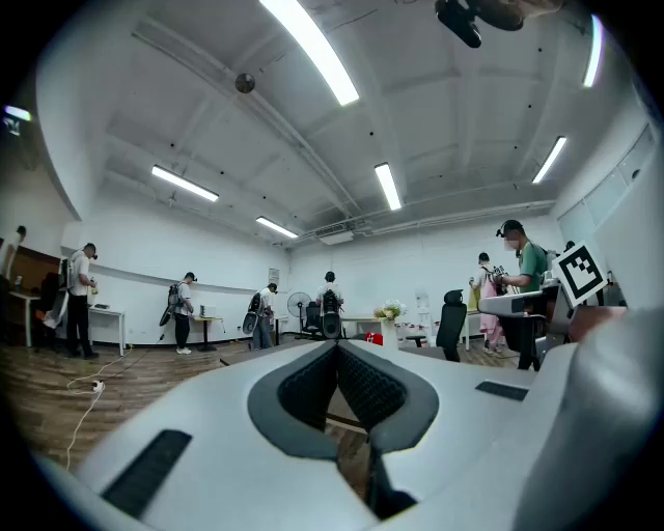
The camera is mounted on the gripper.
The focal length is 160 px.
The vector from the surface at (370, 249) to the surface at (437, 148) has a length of 2.80 metres.
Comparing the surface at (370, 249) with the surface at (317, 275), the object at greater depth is the surface at (317, 275).
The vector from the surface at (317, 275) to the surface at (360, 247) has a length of 1.57 metres.
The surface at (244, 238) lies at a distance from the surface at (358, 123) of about 3.84 metres.
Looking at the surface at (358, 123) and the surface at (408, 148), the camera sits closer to the surface at (358, 123).
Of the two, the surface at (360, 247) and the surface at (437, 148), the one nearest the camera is the surface at (437, 148).
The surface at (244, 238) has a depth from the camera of 4.04 metres.
